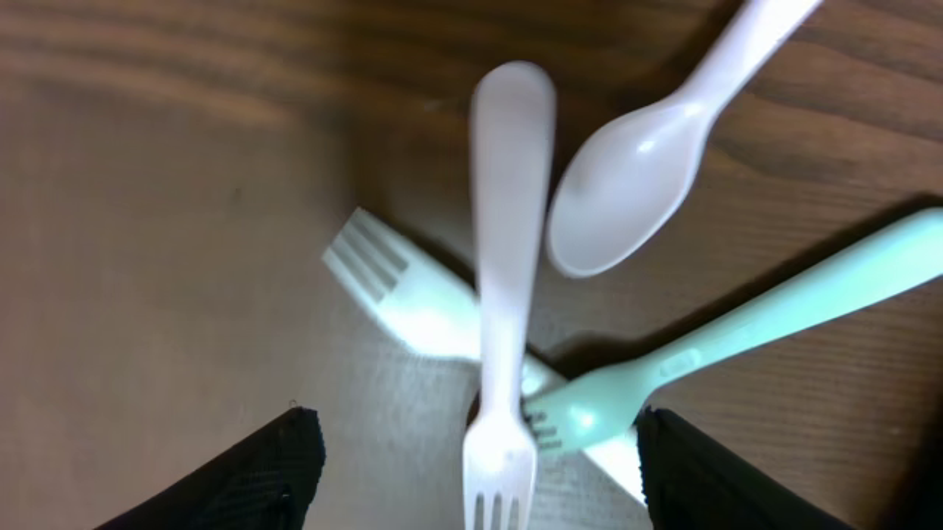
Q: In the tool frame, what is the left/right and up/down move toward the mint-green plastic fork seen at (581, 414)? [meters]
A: 0.035m to the right and 0.037m down
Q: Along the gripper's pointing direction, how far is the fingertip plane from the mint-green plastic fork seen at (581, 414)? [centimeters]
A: 4.4cm
